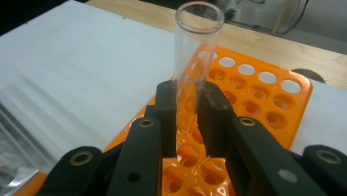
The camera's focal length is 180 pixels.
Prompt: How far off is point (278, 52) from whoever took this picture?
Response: The z-distance from the camera to point (278, 52) is 298 mm.

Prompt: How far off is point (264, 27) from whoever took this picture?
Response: The z-distance from the camera to point (264, 27) is 1431 mm.

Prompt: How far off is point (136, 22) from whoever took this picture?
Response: The z-distance from the camera to point (136, 22) is 360 mm.

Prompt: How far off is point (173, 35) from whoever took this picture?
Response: The z-distance from the camera to point (173, 35) is 322 mm.

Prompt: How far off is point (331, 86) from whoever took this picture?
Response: The z-distance from the camera to point (331, 86) is 225 mm.

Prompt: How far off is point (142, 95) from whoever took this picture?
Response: The z-distance from the camera to point (142, 95) is 244 mm.

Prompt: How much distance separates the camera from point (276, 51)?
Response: From the viewpoint of this photo, point (276, 51) is 299 mm away.

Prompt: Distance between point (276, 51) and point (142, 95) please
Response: Going straight from point (276, 51) to point (142, 95) covers 236 mm.

